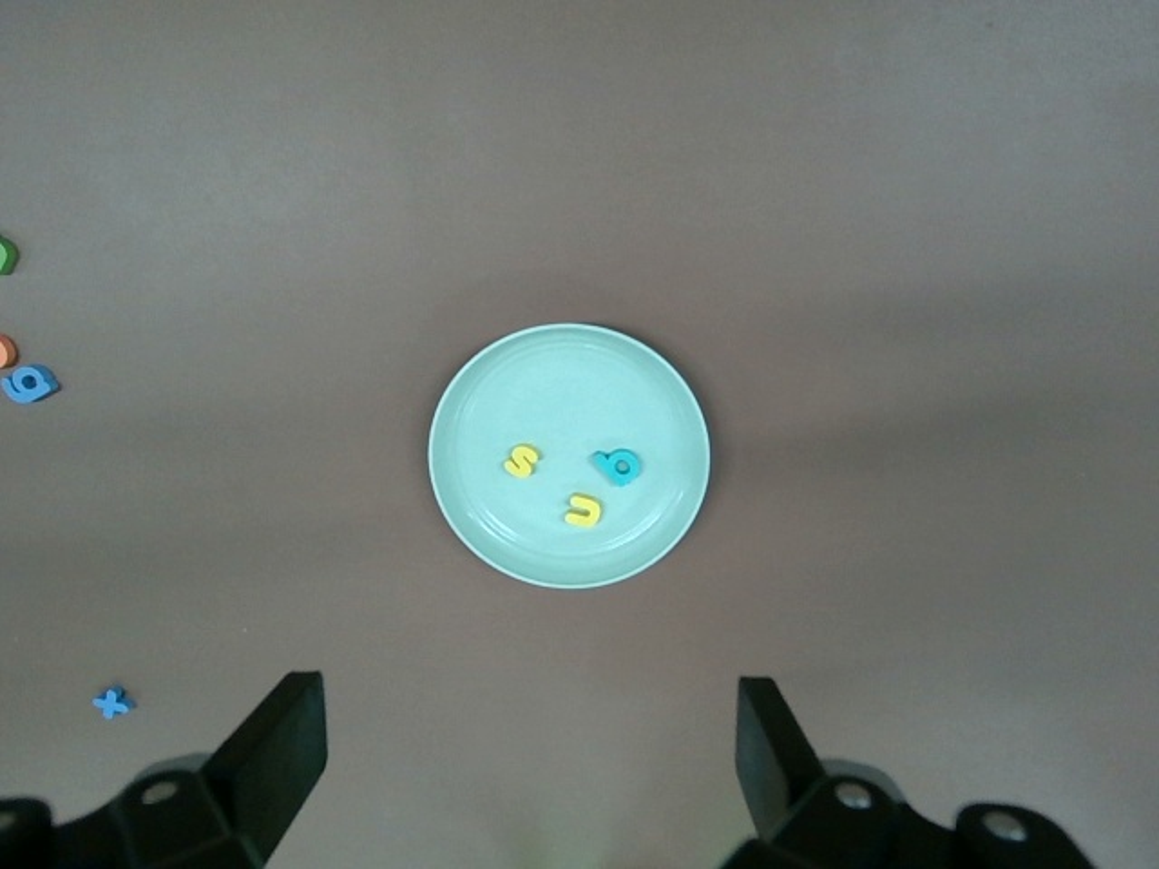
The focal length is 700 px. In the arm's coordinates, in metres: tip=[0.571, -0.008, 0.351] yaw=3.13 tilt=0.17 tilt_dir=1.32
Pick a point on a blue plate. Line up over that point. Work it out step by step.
Blue plate: at (573, 390)
Going straight down, the gripper lands at: (582, 386)
Error right in the picture ≈ -0.006 m
Error up in the picture ≈ -0.003 m
Picture right, in the arm's axes = (cos(yaw), sin(yaw)) = (cos(3.13), sin(3.13)) = (-1.000, 0.012)
Picture up, in the arm's axes = (-sin(yaw), cos(yaw)) = (-0.012, -1.000)
Move = error right · picture right + error up · picture up = -0.006 · (-1.000, 0.012) + (-0.003) · (-0.012, -1.000) = (0.006, 0.003) m
Target = tip + move = (0.571, -0.008) + (0.006, 0.003) = (0.577, -0.005) m
Length of the move = √(0.006² + 0.003²) = 0.007 m
Already lined up (within 0.02 m)? 0.007 < 0.02, so yes
